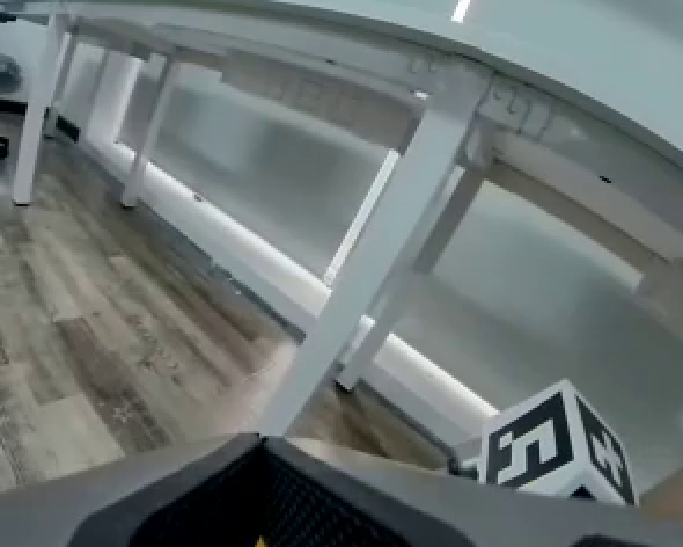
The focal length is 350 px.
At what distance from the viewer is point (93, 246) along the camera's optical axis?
0.950 m

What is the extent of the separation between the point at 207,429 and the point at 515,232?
1.041 meters

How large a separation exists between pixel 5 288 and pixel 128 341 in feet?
1.120

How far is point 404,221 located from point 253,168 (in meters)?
1.235

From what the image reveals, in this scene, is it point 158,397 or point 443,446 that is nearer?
point 158,397

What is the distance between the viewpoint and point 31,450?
0.374 m

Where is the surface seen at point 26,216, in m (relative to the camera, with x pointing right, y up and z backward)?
(-1.046, 0.196, -0.870)

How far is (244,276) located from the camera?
4.139 ft

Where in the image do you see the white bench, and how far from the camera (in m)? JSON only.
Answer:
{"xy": [285, 31], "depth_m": 0.421}

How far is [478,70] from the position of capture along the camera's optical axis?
0.340 meters

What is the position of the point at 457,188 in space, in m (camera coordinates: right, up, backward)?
(0.293, 0.208, -0.874)

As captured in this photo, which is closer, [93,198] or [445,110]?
[445,110]

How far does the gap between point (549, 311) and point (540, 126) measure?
915mm

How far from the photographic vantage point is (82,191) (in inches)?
49.74

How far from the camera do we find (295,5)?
38.1 centimetres

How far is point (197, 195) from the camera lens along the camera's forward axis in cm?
162.3

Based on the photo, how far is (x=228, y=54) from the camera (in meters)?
0.886

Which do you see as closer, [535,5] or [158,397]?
[158,397]
